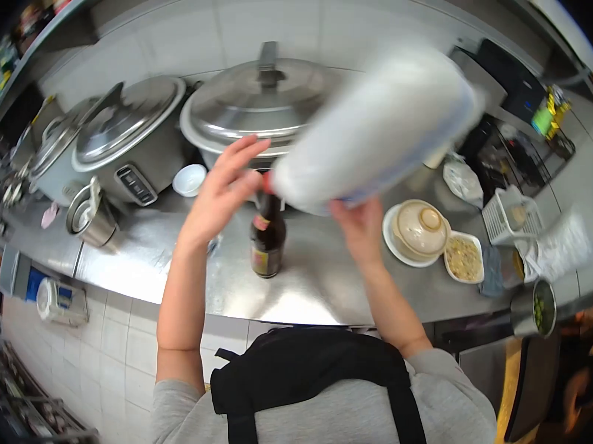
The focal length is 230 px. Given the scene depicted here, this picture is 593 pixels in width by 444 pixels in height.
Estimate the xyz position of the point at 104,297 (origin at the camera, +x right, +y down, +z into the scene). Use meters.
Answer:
(-1.469, 0.559, 1.198)

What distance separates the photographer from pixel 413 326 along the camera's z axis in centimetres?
31.5

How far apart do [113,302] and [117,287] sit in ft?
3.64

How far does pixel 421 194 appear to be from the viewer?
76.6cm

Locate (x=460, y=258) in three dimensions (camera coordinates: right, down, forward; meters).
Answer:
(0.431, 0.091, 0.478)

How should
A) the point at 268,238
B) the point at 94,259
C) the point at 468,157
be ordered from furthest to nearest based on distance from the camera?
the point at 468,157 > the point at 94,259 > the point at 268,238

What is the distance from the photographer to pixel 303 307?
0.69m

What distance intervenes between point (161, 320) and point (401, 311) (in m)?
0.36

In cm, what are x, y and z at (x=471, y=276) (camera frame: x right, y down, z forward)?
(47.6, 14.4, 47.2)

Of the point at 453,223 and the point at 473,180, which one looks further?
the point at 453,223

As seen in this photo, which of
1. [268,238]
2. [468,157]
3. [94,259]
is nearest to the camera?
[268,238]

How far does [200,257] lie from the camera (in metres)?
0.24

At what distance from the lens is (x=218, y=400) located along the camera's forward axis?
173mm

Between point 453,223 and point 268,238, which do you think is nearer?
point 268,238

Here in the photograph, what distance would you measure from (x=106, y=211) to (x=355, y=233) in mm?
707

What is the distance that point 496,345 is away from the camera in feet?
1.22

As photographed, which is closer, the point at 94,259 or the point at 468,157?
the point at 94,259

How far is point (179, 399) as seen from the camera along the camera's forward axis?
17.5cm

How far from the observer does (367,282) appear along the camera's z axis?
313 mm

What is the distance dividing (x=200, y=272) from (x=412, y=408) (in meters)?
0.28

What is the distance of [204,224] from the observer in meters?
0.22

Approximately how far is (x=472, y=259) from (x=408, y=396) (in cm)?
48.8

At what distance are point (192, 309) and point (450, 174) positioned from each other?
80.4 centimetres
